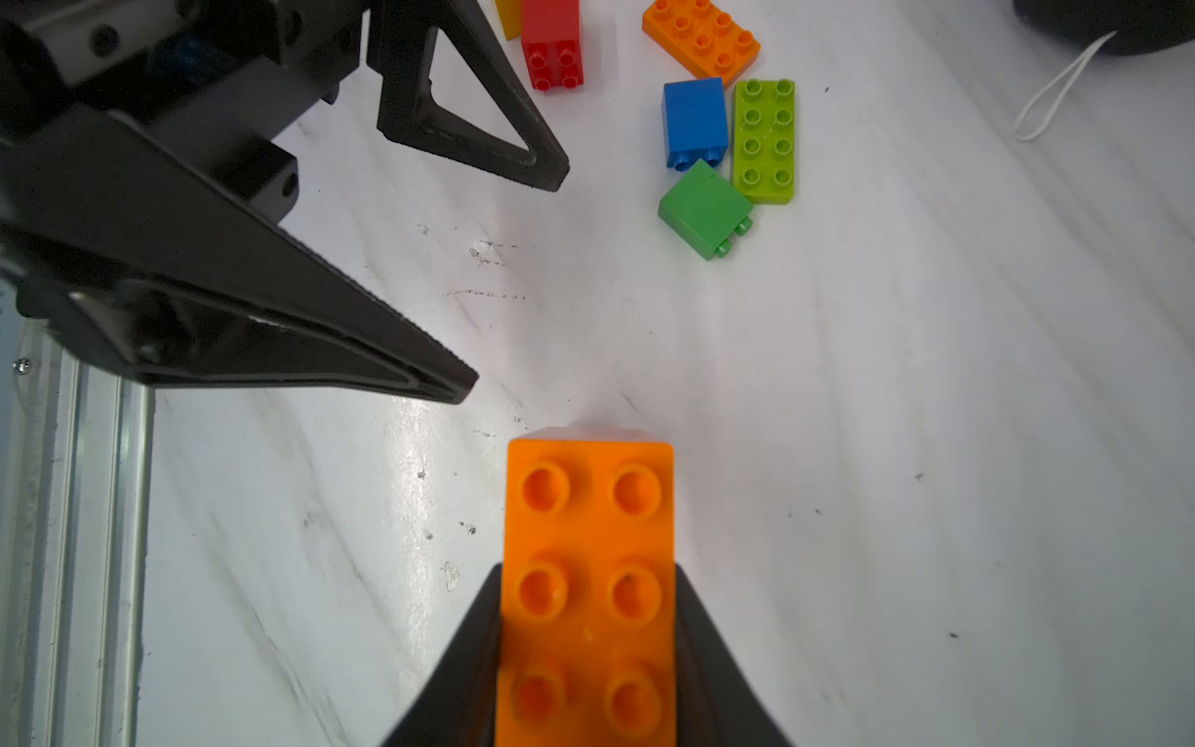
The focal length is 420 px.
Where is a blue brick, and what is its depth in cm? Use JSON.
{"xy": [695, 119], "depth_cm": 22.3}
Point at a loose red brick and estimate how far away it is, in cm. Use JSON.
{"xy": [552, 45], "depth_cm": 22.1}
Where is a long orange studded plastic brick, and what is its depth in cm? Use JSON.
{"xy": [589, 549], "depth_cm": 7.0}
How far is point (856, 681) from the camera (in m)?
0.198
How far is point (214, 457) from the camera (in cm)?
24.0
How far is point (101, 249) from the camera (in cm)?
6.0
